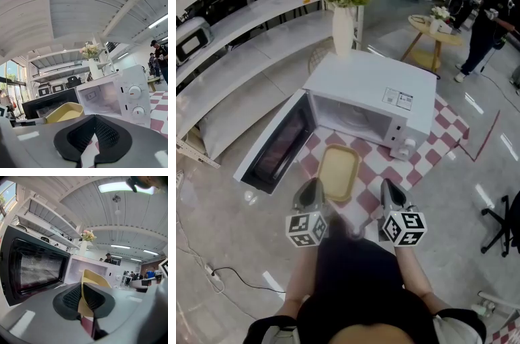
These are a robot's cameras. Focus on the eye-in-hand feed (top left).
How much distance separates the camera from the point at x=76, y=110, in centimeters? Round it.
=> 26 cm
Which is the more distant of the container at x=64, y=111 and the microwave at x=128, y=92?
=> the container
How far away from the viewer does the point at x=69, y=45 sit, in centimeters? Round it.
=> 309 cm
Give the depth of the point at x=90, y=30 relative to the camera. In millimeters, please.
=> 1994 mm
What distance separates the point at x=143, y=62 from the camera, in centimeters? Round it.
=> 288 cm
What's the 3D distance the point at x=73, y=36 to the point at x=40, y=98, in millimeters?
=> 2388 mm
